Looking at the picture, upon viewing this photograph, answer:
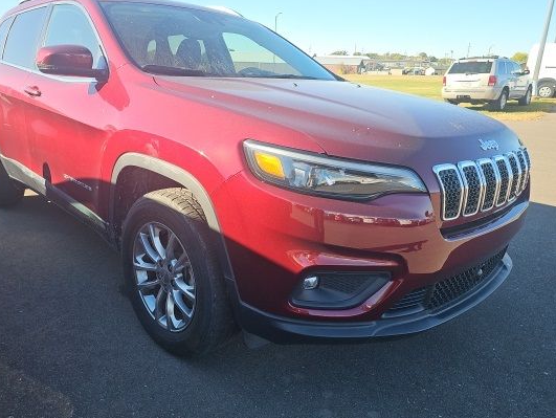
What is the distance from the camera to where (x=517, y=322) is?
2998 millimetres

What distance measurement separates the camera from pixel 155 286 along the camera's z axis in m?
2.53

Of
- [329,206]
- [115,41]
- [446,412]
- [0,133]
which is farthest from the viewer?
[0,133]

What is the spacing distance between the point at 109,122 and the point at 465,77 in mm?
16393

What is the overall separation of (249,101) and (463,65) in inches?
666

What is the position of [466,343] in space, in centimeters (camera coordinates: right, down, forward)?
(108, 77, 275)

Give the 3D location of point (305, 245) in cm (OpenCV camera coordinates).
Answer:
(11, 14, 185)

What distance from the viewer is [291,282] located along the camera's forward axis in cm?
189

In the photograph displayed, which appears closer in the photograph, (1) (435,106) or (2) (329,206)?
(2) (329,206)

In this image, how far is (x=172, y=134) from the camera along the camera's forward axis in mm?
2178

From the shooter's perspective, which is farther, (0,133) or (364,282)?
(0,133)

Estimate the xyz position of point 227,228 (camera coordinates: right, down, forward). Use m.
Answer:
(-0.21, 0.08, 1.98)

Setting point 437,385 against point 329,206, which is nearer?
point 329,206

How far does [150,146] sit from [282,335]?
1099 millimetres

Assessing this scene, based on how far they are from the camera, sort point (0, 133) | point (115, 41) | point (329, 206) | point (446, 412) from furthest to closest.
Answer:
point (0, 133)
point (115, 41)
point (446, 412)
point (329, 206)

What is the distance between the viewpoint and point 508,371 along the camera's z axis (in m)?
2.52

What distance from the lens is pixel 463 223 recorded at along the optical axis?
210 cm

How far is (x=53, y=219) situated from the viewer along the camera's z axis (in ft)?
14.3

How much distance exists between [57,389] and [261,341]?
0.97 meters

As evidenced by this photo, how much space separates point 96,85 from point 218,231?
1.32m

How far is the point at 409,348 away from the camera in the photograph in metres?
2.68

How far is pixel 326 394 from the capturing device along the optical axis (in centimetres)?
227

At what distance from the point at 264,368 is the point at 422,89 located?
88.5 feet
